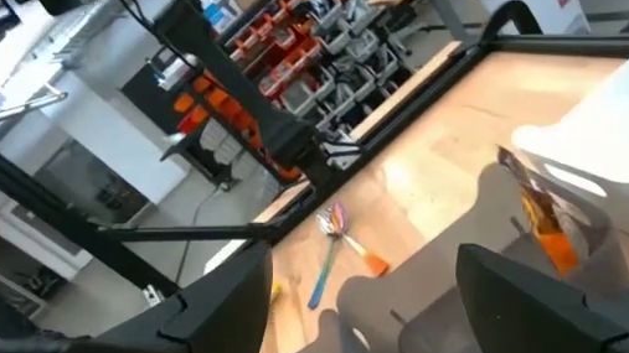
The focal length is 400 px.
| L/R offset from the fingertips to the orange strip @ x=542, y=228 | right 12.7 cm |
| remaining stroke from the fingertips to the orange strip @ x=542, y=228 | 13.2 cm |
